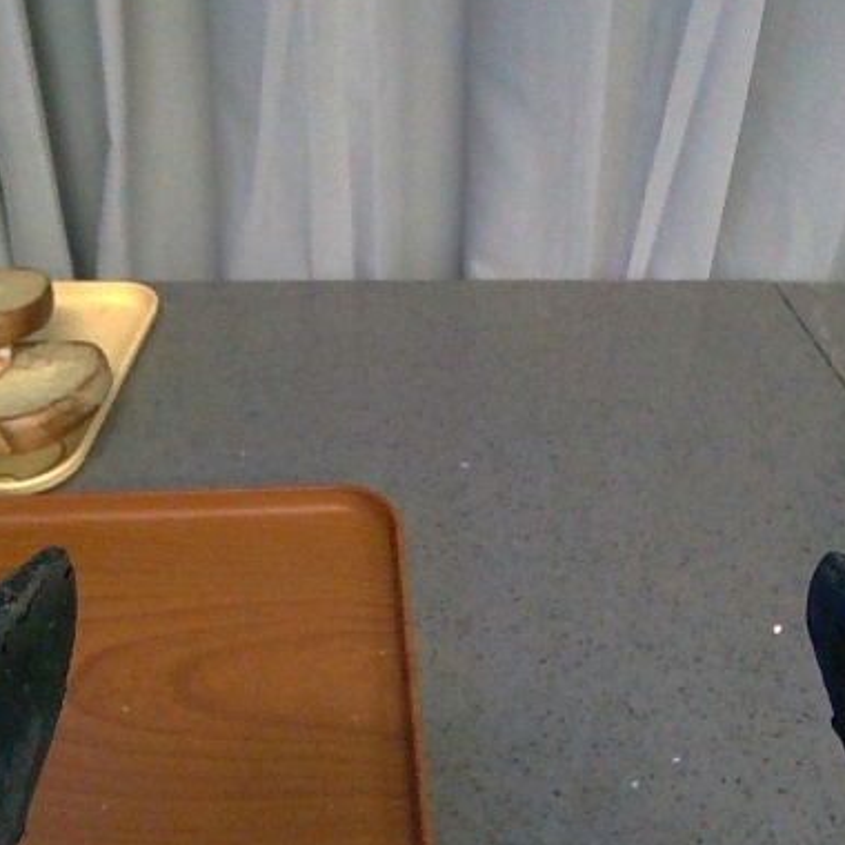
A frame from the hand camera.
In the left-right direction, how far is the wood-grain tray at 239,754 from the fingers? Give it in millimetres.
Left: 60 mm

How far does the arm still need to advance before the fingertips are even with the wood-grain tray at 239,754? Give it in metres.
About 0.151 m

